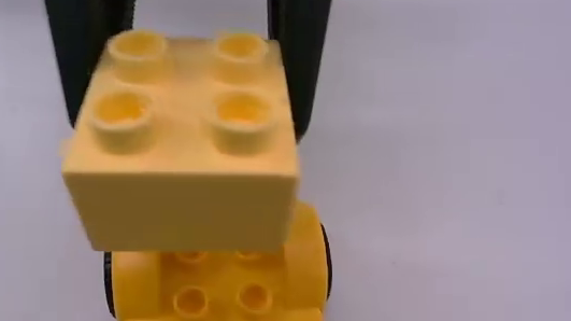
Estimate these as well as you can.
(1) How wide is the paler yellow block at 182,159 where the fingers would close on it (centimeters)?
Solution: 3.2
